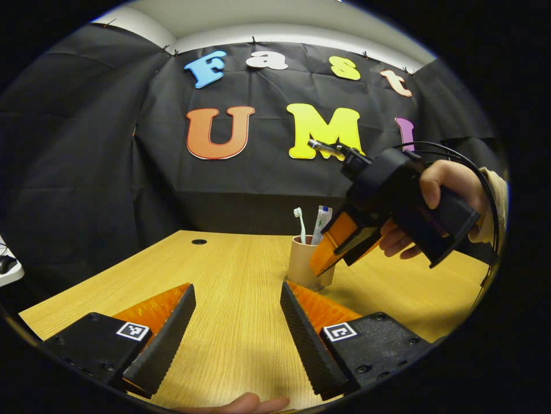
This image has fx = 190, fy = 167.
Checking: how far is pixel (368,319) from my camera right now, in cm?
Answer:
Maybe 7.5 cm.
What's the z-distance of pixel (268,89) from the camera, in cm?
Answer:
Looks like 64.9 cm.
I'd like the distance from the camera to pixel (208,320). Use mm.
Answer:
I'd say 191 mm.
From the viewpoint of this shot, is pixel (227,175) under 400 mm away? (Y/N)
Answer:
N
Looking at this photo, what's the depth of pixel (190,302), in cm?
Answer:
Around 11.3 cm.
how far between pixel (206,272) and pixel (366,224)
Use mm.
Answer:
Straight line: 311 mm.
